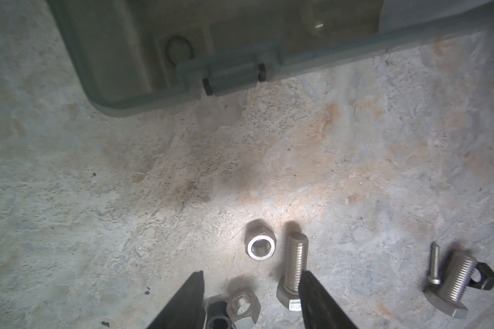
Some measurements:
1. Which direction, right or left, would a robot push the black nut at 218,312 to get it to the thick bolt?
A) right
B) left
A
2. Which way does the silver nut at 243,305 have to go in the picture to reach the domed nut at 260,245? Up or down?
A) down
B) up
B
3. Work out the camera-relative left/right, up/down and forward/back move that takes the silver nut at 243,305 to the spot where the thick bolt at 295,264 is.
A) left by 0.041 m, then down by 0.038 m, then back by 0.014 m
B) right by 0.041 m, then up by 0.038 m, then back by 0.014 m
C) right by 0.041 m, then down by 0.038 m, then back by 0.014 m
D) left by 0.041 m, then up by 0.038 m, then back by 0.014 m
B
